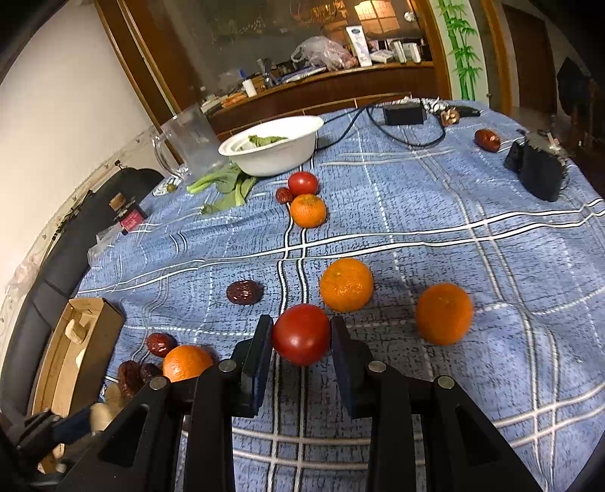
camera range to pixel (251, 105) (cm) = 78
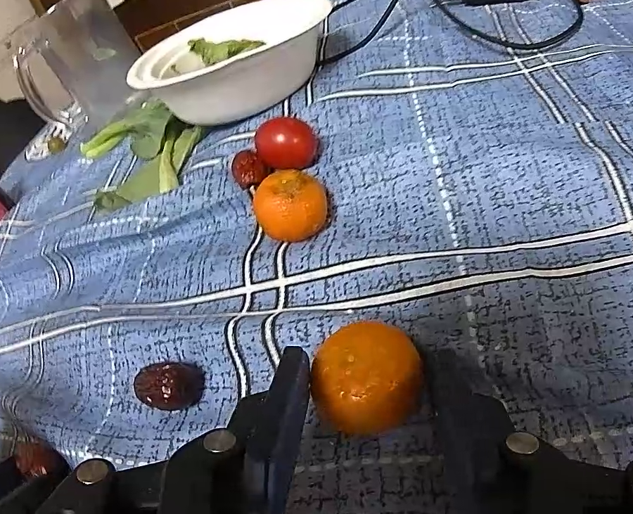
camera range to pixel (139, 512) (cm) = 7
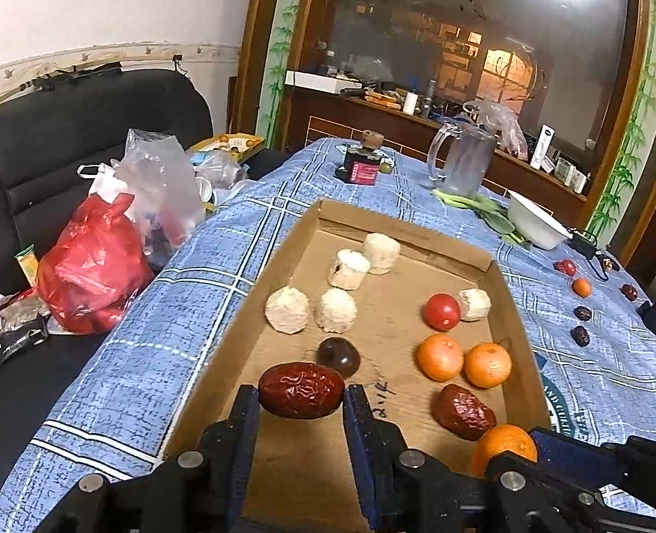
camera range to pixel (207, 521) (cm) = 6
